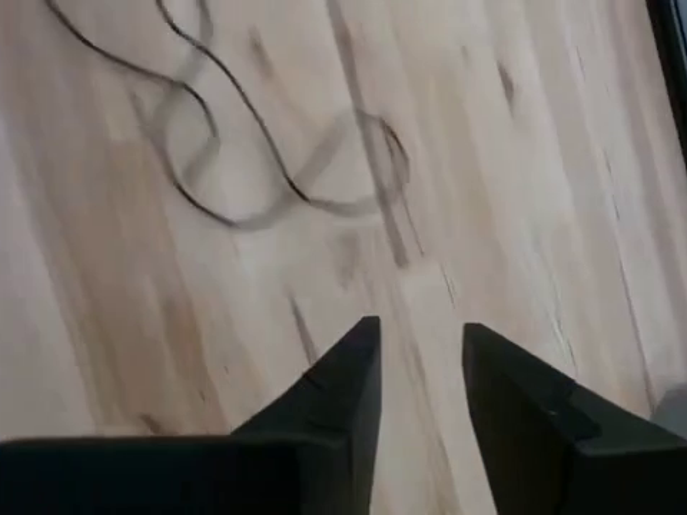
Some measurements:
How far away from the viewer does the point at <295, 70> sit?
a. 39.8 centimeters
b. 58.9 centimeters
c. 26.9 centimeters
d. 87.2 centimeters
c
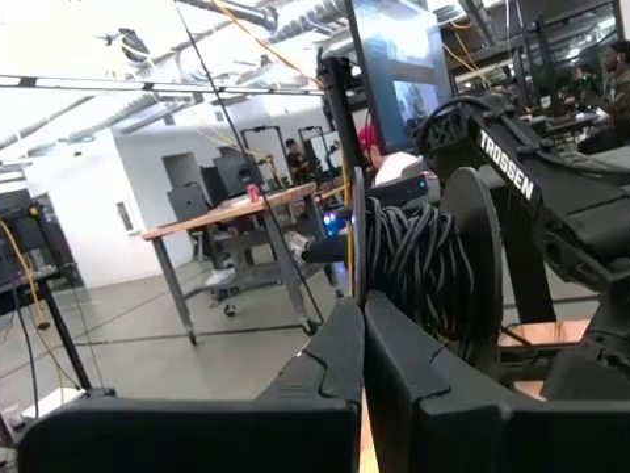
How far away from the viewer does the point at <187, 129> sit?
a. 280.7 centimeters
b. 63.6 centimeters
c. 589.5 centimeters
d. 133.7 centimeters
c
